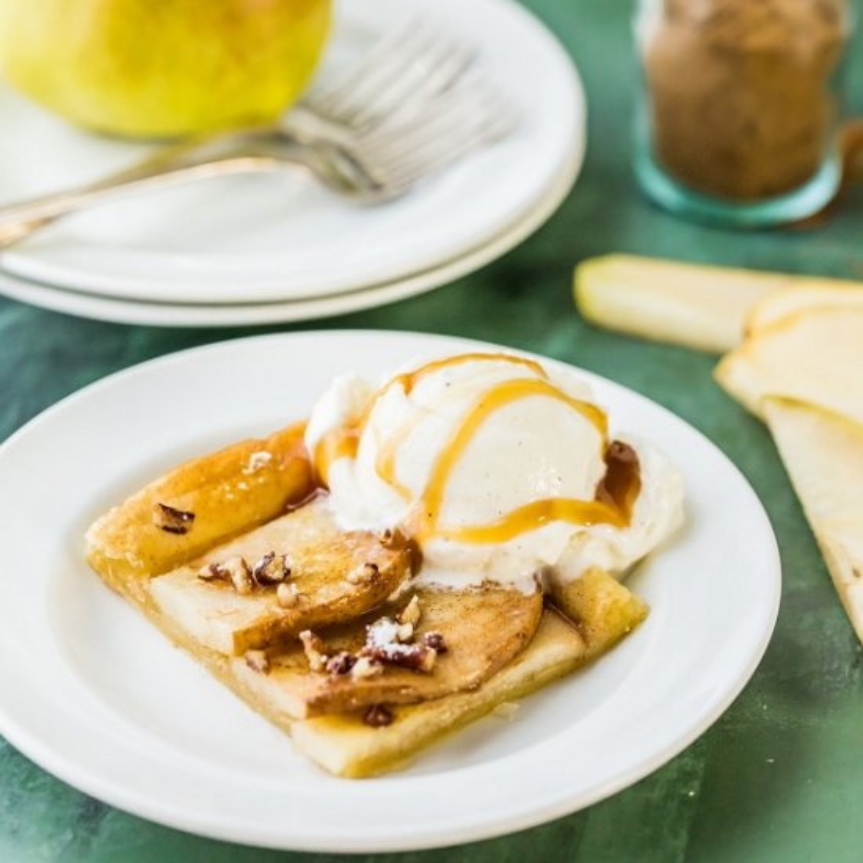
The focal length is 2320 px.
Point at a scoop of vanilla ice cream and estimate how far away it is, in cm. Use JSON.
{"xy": [485, 468], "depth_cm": 53.7}
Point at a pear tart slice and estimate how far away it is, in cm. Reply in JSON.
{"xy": [336, 609], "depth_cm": 51.2}
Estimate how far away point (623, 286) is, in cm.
68.7
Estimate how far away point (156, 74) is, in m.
0.71
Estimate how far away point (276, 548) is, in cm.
53.7
